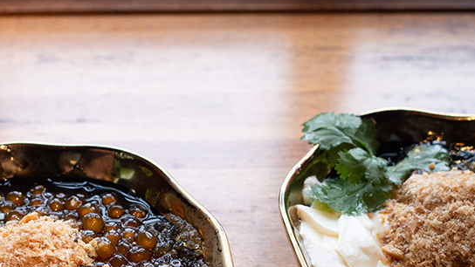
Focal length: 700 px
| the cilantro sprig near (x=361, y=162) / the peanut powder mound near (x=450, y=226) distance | 0.05 meters |
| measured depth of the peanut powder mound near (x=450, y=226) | 0.26 meters |
